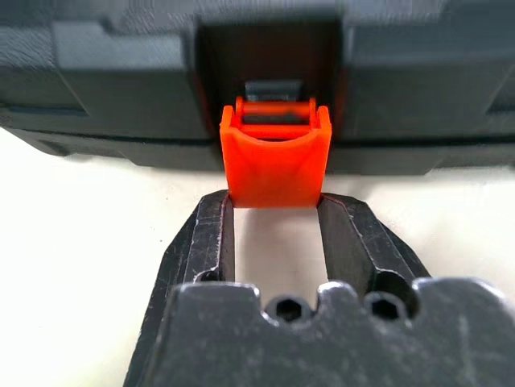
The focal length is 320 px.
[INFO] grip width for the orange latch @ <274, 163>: 1.0 in.
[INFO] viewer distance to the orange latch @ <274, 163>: 3.2 in.
